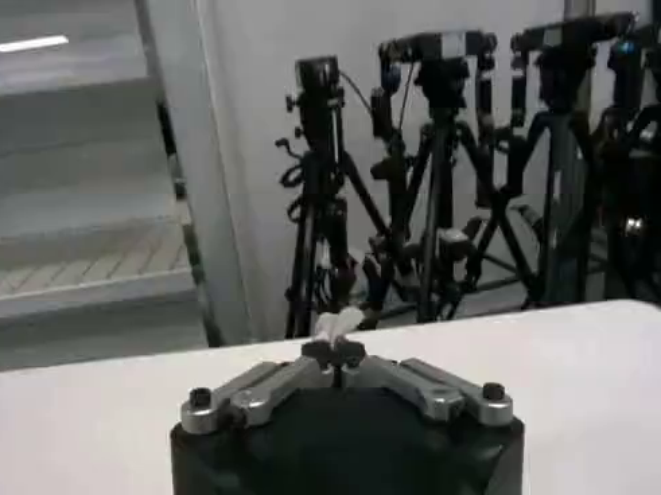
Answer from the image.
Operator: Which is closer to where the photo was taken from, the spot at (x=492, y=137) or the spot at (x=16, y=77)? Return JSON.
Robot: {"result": "spot at (x=16, y=77)"}
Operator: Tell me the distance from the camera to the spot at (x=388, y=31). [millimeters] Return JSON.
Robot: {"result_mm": 1294}
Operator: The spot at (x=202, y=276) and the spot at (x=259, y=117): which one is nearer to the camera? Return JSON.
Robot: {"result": "spot at (x=202, y=276)"}
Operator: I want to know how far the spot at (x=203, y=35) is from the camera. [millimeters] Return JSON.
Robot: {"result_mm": 1162}
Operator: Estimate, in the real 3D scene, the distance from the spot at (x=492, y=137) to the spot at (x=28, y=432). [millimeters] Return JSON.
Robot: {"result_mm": 1011}
